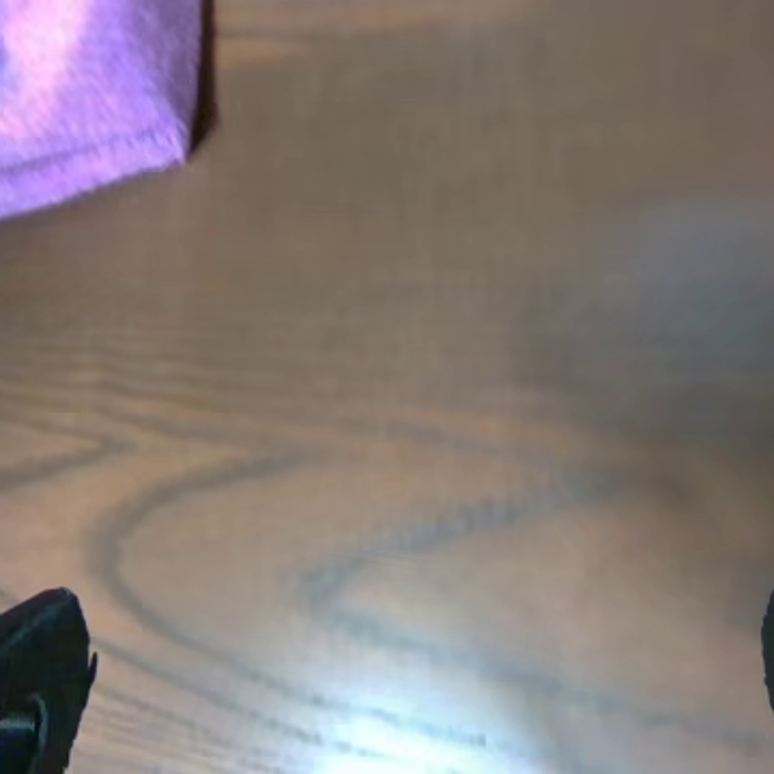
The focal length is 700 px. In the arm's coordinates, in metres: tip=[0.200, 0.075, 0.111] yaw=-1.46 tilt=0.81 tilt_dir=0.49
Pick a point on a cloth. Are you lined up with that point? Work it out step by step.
Cloth: at (52, 99)
Going straight down, the gripper lands at: (563, 624)
Offset right in the image ≈ -0.194 m
Offset up in the image ≈ 0.208 m
Image right, in the arm's axes = (cos(yaw), sin(yaw)) = (cos(-1.46), sin(-1.46)) = (0.111, -0.994)
Image up, in the arm's axes = (-sin(yaw), cos(yaw)) = (0.994, 0.111)
Move = offset right × image right + offset up × image up = -0.194 × (0.111, -0.994) + 0.208 × (0.994, 0.111) = (0.185, 0.216) m
Goal = tip + move = (0.200, 0.075) + (0.185, 0.216) = (0.385, 0.291) m
Length of the move = √(0.185² + 0.216²) = 0.284 m
Lined up (within 0.02 m)? 0.284 ≥ 0.02, so no
